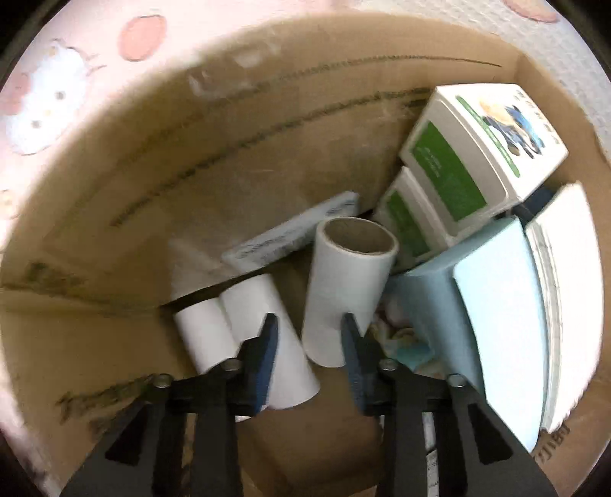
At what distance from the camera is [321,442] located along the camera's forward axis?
0.174 meters

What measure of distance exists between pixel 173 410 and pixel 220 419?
2.3 centimetres

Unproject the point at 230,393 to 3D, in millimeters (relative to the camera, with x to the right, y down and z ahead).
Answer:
(-25, 45, 64)

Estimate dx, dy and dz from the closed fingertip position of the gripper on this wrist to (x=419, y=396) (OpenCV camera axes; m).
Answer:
(0.033, 0.006, -0.073)

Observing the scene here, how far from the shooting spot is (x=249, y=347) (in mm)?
91

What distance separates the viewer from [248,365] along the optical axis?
0.260ft

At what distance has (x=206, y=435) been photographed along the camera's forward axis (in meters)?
0.044

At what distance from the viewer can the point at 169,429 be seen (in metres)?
0.047

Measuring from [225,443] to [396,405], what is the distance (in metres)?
0.048

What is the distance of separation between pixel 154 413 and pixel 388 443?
68 millimetres

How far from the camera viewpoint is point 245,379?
7.2 centimetres

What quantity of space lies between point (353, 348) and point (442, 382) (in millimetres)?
40

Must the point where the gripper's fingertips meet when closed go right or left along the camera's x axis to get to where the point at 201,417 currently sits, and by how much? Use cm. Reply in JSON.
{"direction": "left", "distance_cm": 3.1}

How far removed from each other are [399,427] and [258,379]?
0.165 feet

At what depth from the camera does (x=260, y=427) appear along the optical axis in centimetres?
17.5

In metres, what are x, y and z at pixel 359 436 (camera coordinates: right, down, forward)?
(0.051, 0.175, 0.175)

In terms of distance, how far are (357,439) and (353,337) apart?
16.4cm

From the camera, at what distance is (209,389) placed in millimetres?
62

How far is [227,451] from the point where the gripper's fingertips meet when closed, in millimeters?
92

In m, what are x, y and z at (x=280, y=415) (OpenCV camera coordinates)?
(-0.025, 0.144, 0.177)

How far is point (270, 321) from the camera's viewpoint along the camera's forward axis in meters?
0.114
